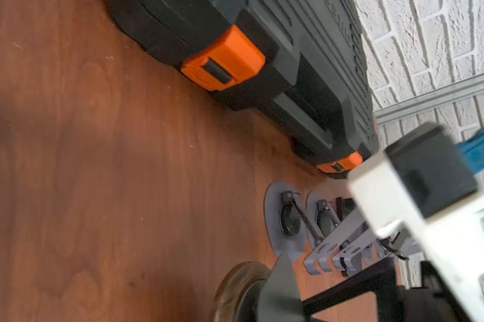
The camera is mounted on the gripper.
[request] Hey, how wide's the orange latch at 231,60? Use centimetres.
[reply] 3.4 centimeters
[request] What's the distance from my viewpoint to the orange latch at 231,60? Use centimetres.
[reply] 21.8 centimeters
